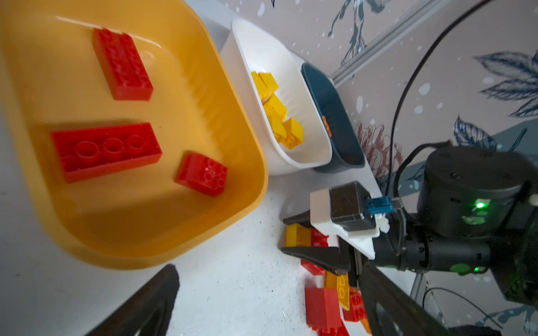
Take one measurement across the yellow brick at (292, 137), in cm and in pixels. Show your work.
Actual span ≈ 5.1 cm
Edge pixels: (292, 148), (293, 119)
Span in pixels = √((293 - 292)² + (148 - 119)²) = 29 px
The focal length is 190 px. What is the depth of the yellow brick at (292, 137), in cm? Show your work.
Distance = focal length × actual span / span in pixels = 190 × 5.1 / 29 = 33.4 cm
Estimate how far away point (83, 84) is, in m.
0.172
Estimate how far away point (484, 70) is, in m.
0.520
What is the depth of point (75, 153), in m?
0.135
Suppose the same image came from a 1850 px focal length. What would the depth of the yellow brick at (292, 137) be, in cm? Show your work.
Distance = focal length × actual span / span in pixels = 1850 × 5.1 / 29 = 325.3 cm
